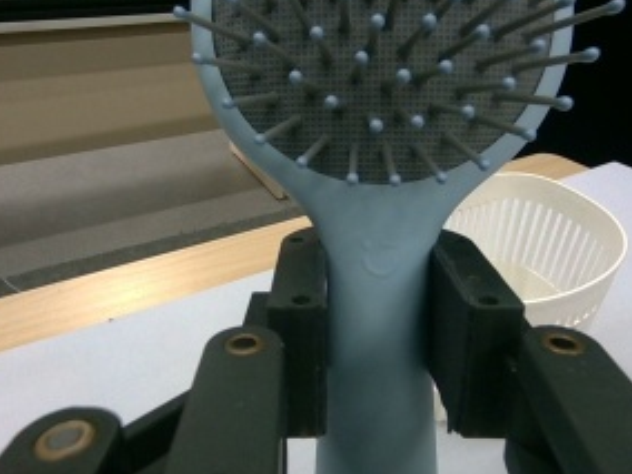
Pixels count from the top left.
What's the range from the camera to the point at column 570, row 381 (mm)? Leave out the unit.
60
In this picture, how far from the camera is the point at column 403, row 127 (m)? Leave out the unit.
0.083
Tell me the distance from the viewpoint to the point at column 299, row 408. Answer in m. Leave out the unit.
0.080
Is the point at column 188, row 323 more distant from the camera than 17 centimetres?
yes
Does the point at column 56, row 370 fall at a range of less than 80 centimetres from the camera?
yes
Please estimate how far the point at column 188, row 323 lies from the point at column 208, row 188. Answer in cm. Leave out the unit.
173.1
